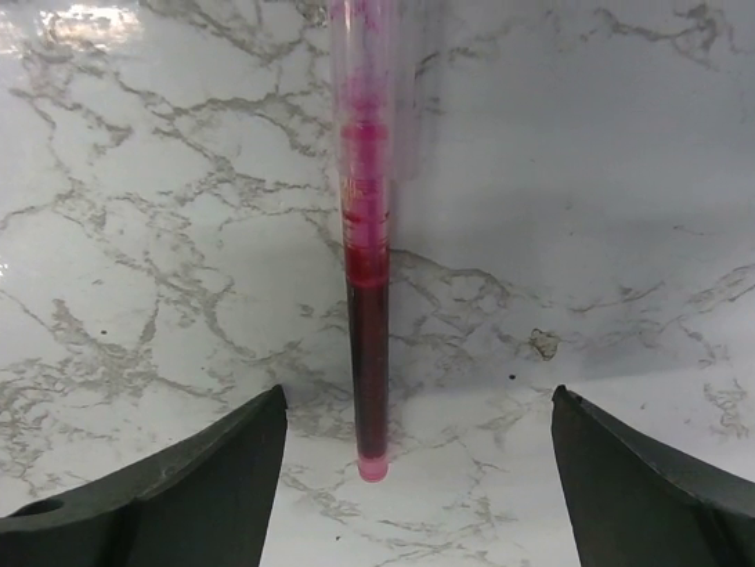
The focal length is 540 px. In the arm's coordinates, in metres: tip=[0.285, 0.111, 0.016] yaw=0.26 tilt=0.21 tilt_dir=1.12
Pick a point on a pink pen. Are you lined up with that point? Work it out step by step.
Pink pen: pixel (361, 24)
Going straight down, the gripper lands at: (414, 388)
Error right in the picture: about -0.009 m
Error up in the picture: about 0.095 m
Picture right, in the arm's axes = (cos(yaw), sin(yaw)) = (cos(0.26), sin(0.26)) = (0.966, 0.257)
Picture up, in the arm's axes = (-sin(yaw), cos(yaw)) = (-0.257, 0.966)
Move = error right * picture right + error up * picture up = -0.009 * (0.966, 0.257) + 0.095 * (-0.257, 0.966) = (-0.033, 0.089) m
Goal = tip + move = (0.285, 0.111) + (-0.033, 0.089) = (0.252, 0.200) m
Length of the move = sqrt((-0.033)^2 + 0.089^2) = 0.095 m
Lined up (within 0.02 m)? 0.095 >= 0.02, so no
